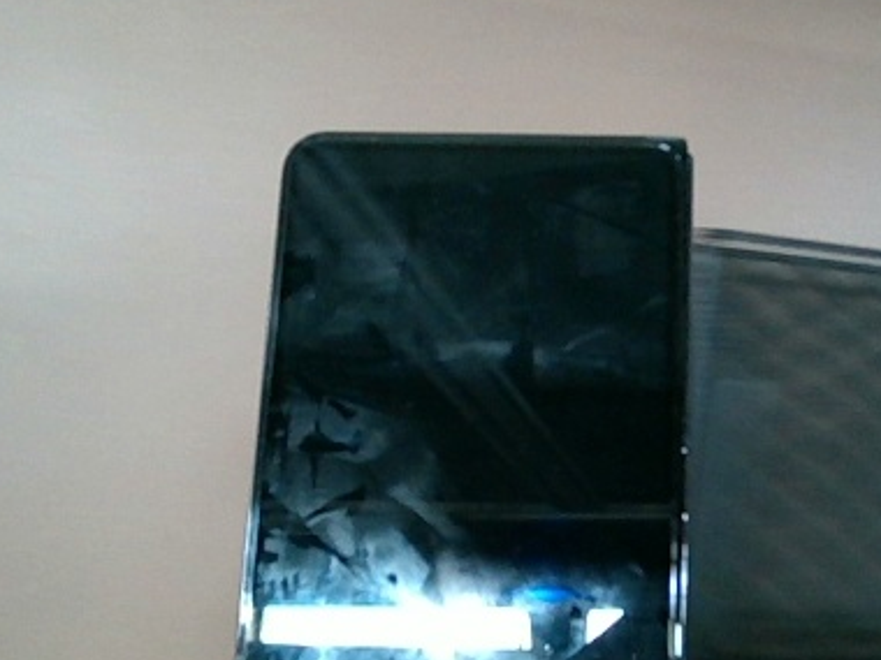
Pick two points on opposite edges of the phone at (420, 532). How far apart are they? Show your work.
Physical span: about 6.9 cm
Endpoints: (250, 530), (683, 537)
Span in pixels = sqrt((683 - 250)^2 + (537 - 530)^2) = 433 px
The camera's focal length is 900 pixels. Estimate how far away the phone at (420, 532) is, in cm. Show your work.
Distance = focal length * physical span / span in pixels = 900 * 6.9 / 433 = 14.3 cm
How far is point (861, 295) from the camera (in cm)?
41.4
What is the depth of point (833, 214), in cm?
41.0
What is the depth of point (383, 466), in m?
0.144
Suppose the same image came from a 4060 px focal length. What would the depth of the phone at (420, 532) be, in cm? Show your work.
Distance = focal length * physical span / span in pixels = 4060 * 6.9 / 433 = 64.7 cm
